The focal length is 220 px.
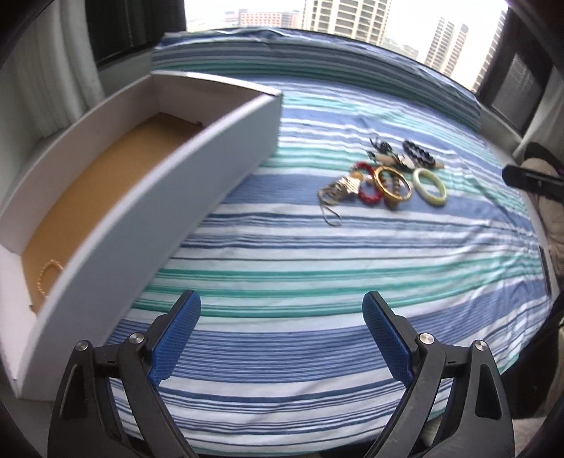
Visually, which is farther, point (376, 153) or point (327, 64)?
point (327, 64)

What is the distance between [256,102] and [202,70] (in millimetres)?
437

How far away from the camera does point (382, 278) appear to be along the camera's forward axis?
0.229 meters

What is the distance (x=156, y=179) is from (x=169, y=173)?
13mm

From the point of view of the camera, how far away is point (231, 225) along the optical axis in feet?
0.810

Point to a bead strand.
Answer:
(47, 276)

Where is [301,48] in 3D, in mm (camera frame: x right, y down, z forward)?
(59, -499, 429)

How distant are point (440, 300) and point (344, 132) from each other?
0.322m

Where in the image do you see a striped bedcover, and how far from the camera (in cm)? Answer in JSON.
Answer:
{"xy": [317, 282], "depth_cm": 22.2}

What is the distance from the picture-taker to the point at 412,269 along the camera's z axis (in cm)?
23.6

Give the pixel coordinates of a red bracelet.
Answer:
(368, 186)

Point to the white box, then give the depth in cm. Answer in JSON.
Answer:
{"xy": [148, 215], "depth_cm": 16.0}

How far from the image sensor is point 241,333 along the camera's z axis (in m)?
0.191

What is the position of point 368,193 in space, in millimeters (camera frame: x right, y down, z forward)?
(127, -56, 291)

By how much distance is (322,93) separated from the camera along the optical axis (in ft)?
1.463

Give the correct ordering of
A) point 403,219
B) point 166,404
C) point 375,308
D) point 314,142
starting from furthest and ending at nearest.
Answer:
point 314,142 > point 403,219 > point 166,404 > point 375,308

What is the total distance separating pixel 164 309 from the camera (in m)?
0.193

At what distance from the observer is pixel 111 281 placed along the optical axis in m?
0.148

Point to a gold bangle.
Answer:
[393, 186]

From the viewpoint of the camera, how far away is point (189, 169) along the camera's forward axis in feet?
0.589

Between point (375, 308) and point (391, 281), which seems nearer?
point (375, 308)

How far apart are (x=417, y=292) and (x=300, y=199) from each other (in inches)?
7.52
